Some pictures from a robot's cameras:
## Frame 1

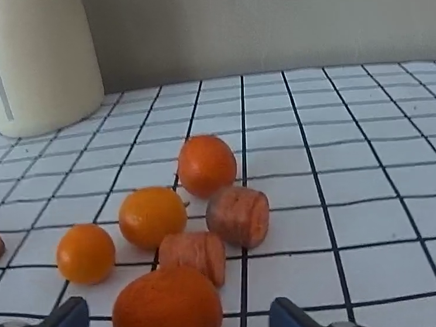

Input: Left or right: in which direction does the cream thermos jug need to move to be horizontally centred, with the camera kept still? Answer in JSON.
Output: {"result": "right"}
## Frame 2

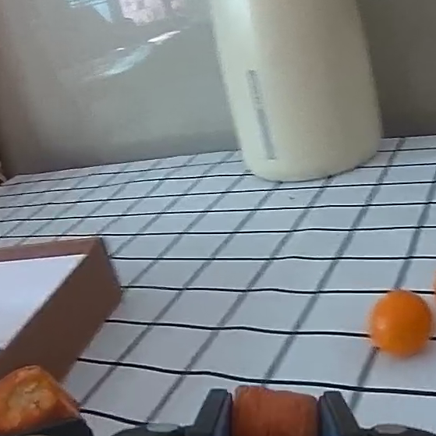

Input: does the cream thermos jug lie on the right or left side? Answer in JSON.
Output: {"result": "right"}
